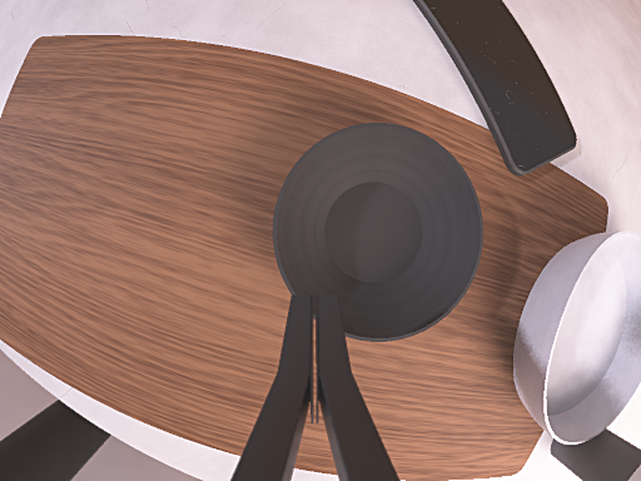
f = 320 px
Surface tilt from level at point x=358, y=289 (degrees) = 38
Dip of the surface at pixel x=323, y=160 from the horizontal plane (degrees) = 48
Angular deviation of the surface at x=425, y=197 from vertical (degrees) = 51
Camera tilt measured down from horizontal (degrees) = 86
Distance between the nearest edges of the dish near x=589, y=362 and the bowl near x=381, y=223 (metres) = 0.055
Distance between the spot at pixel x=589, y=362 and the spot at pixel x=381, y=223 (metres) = 0.201
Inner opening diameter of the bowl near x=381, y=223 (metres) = 0.093
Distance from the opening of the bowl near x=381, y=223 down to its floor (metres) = 0.022
